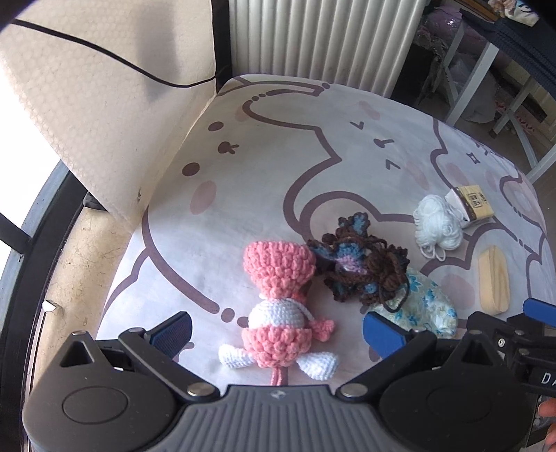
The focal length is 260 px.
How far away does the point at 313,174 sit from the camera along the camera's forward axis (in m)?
0.310

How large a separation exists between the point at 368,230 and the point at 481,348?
0.729ft

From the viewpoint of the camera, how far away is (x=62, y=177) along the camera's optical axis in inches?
9.15

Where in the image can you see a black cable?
[104, 52]

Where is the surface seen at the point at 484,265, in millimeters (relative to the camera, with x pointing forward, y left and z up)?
(261, -272, -15)

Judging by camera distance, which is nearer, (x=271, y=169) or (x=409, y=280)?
(x=409, y=280)

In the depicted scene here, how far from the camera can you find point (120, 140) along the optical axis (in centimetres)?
21.5

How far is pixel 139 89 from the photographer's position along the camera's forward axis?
0.207 m

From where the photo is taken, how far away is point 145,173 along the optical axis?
0.941 feet

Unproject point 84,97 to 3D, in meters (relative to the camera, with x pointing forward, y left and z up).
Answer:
(0.142, 0.162, 0.132)

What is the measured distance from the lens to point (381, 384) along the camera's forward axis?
6.2cm

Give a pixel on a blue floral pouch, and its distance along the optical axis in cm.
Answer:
(423, 309), 22.0 cm

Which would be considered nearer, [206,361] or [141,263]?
[206,361]

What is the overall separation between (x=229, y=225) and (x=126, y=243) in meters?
0.170

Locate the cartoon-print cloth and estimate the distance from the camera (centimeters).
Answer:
[263, 167], 31.3 centimeters

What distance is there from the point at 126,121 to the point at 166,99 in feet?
0.266

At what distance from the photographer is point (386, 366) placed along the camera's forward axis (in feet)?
0.227

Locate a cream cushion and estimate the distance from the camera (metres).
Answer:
[87, 104], 0.149 metres

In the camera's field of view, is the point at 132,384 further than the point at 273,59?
No

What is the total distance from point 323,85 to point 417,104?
45.5 cm

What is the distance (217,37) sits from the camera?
35.1 cm
